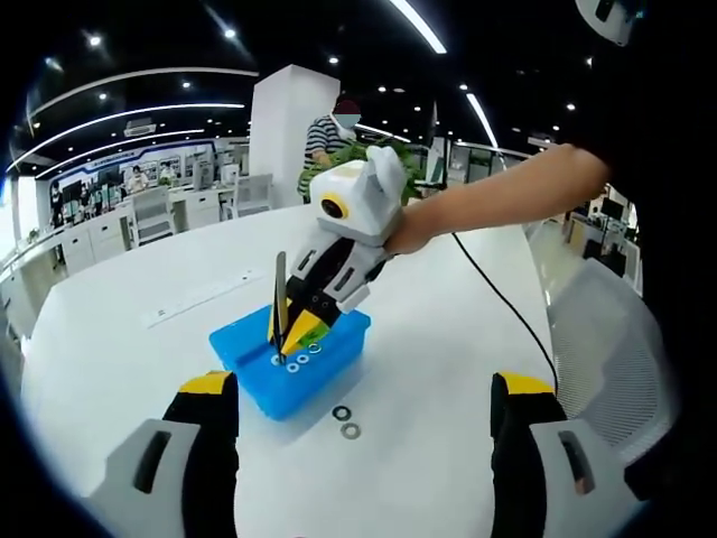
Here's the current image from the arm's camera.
Is it pixel (290, 437) or the container located at (309, 385) that's farther from the camera? container located at (309, 385)
Compute the depth of pixel (294, 223) in camera coordinates. I need it in inches. 35.3
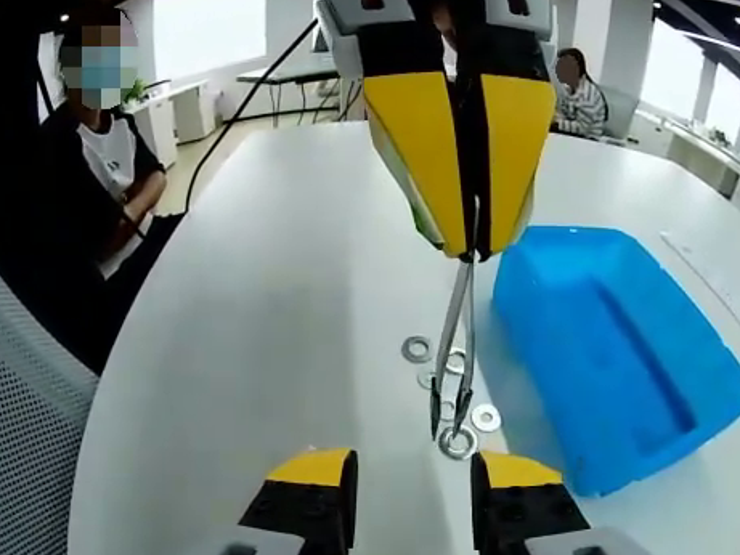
Is it the blue container located at (617, 350) or the washer located at (458, 443) that's farther from the camera? blue container
Compute the depth of pixel (679, 374) in camera coordinates. I need it in inches. 5.7
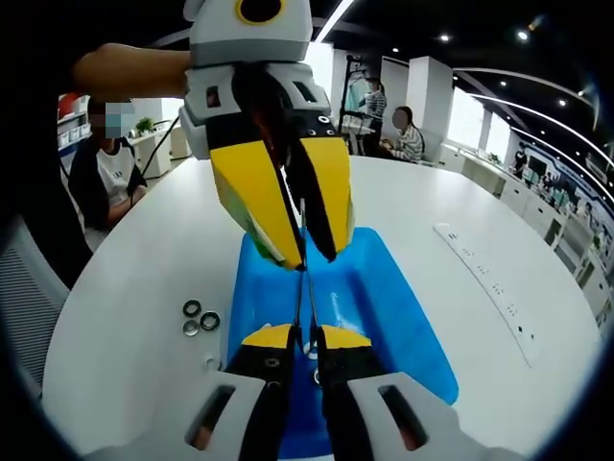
Is it pixel (362, 297) or pixel (193, 237) that's farther from the camera? pixel (193, 237)
Compute the depth of pixel (389, 84) in camera coordinates. I need it in inches. 121.4
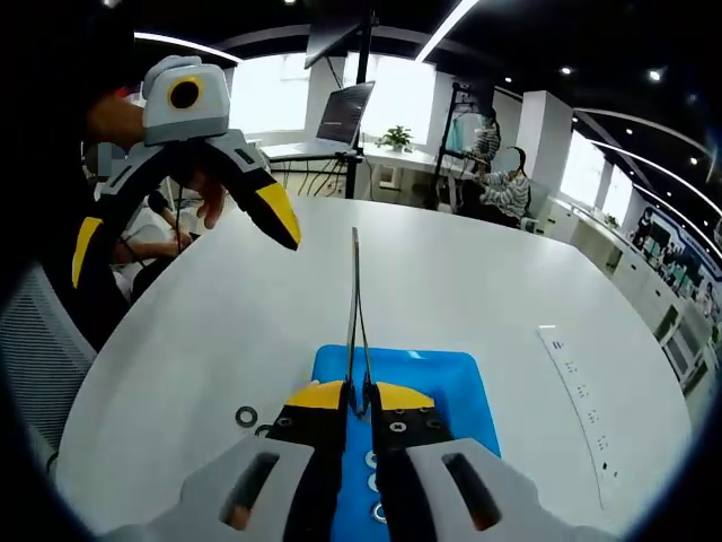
Is it the container located at (451, 385) or pixel (454, 247) that's farther from the camera? pixel (454, 247)
Compute the depth of pixel (238, 403) in camera coordinates. I need it in inches. 6.3
